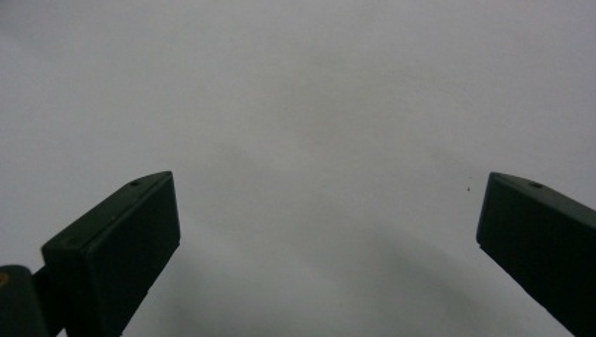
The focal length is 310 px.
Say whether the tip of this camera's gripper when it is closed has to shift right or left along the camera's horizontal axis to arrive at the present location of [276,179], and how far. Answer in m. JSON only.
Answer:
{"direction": "left", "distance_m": 0.019}

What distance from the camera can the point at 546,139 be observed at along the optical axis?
0.14 m

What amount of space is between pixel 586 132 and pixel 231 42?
0.19 meters

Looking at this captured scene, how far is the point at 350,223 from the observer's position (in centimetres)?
13.8

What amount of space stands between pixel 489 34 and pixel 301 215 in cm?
14.7

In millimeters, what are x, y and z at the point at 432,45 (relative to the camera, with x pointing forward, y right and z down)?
(170, 76, -69)

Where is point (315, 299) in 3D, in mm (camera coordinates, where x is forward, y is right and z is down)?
(127, 8, 55)

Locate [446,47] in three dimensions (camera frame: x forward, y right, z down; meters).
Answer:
(0.169, 0.083, -0.068)

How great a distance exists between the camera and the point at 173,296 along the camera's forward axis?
13.2 centimetres

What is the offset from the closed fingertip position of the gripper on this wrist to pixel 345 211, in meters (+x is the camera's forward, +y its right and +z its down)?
(0.028, 0.013, 0.013)

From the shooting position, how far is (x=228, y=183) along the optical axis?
150 millimetres

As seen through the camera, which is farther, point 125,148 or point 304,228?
point 125,148

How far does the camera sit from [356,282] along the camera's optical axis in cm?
12.8

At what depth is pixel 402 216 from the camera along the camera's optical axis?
0.14m

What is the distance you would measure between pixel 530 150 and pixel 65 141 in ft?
0.79

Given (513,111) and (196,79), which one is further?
(196,79)

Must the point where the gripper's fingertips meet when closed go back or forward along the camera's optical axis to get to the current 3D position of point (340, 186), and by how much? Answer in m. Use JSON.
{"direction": "forward", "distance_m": 0.032}

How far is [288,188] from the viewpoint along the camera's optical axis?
0.15 meters

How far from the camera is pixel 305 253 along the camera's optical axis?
5.29 inches

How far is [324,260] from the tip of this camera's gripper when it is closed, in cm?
3.9

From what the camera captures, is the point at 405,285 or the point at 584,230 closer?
the point at 584,230

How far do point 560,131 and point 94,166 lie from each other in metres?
0.23

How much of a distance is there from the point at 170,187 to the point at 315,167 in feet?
0.26

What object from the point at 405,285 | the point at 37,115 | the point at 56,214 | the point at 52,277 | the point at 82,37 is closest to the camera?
the point at 52,277

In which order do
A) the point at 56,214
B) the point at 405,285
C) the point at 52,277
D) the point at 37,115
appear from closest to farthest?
the point at 52,277 → the point at 405,285 → the point at 56,214 → the point at 37,115

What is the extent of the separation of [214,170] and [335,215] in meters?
0.06

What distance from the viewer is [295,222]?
0.14 m
